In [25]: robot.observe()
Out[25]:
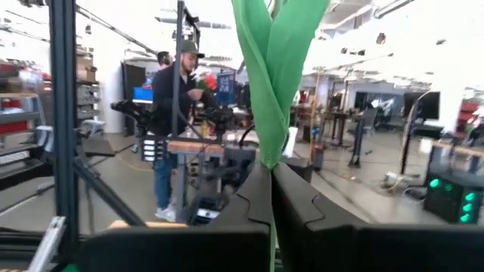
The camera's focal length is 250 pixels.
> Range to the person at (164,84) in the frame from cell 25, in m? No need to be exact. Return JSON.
{"value_m": 2.0}
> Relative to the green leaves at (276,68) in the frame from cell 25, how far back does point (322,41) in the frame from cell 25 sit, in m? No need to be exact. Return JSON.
{"value_m": 4.9}
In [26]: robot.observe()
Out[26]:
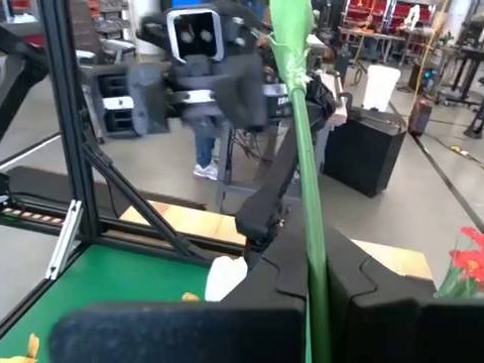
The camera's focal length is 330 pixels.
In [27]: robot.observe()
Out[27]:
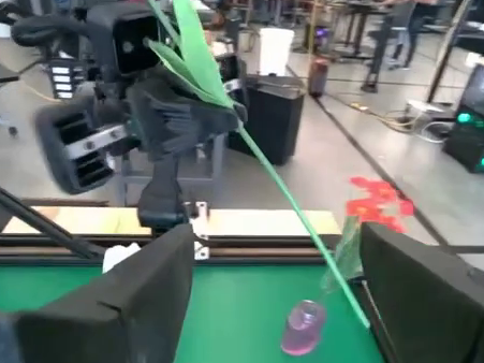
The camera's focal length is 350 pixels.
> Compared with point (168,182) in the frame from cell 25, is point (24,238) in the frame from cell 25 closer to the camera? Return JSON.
{"value": true}
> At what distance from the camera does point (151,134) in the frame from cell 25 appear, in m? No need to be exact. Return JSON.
{"value_m": 1.9}
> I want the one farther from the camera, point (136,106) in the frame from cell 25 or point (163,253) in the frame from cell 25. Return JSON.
{"value": "point (136,106) in the frame from cell 25"}
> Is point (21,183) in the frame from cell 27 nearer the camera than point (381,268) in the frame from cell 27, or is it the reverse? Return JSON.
{"value": "point (381,268) in the frame from cell 27"}
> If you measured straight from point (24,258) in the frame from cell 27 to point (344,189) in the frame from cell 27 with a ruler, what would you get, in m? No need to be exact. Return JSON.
{"value_m": 2.3}
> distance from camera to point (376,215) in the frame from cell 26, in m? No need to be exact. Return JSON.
{"value_m": 2.4}
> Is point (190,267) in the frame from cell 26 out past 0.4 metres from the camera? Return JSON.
{"value": true}
